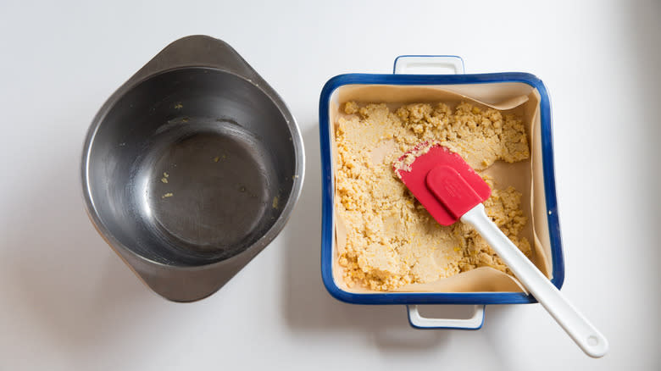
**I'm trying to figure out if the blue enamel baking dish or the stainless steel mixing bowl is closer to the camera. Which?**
the blue enamel baking dish

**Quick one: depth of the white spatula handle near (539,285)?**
approximately 46.6 cm

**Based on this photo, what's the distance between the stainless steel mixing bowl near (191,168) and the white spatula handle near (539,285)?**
approximately 37.6 cm

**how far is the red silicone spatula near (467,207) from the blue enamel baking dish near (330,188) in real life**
approximately 13.7 cm

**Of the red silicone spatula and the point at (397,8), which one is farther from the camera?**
the point at (397,8)

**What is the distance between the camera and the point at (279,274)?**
approximately 55.2 cm

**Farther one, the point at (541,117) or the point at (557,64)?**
the point at (557,64)

